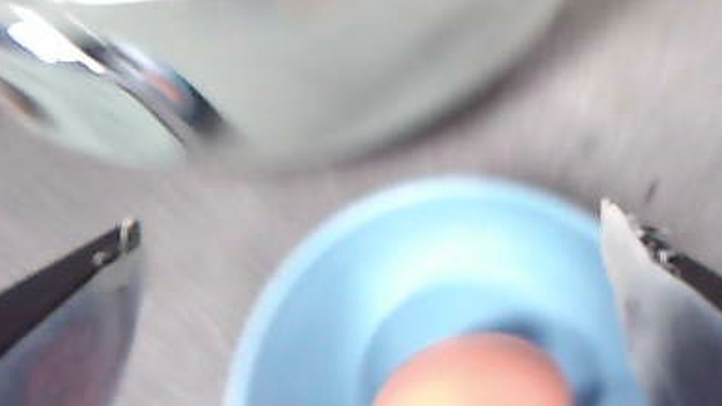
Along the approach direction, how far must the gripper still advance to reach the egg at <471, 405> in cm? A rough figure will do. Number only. 7
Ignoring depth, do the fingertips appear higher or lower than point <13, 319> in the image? higher
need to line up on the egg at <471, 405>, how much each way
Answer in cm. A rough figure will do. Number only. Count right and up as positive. 2, -9
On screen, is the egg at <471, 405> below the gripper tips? yes
